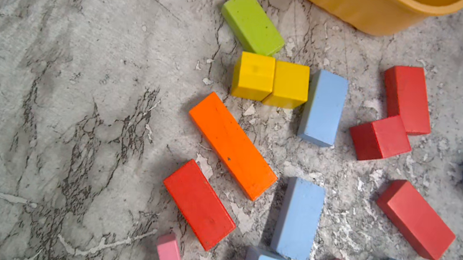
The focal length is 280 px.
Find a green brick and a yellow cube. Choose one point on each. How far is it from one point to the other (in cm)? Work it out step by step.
Green brick: pixel (256, 32), depth ≈ 24.8 cm
Yellow cube: pixel (254, 72), depth ≈ 22.7 cm
Offset across the image ≈ 3.7 cm
Depth offset = 24.8 - 22.7 = 2.1 cm
Total distance = √(offset across the image² + depth offset²) = √(3.7² + 2.1²) = 4.3 cm
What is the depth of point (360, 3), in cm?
23.7
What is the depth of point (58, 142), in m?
0.232
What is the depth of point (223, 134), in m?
0.231
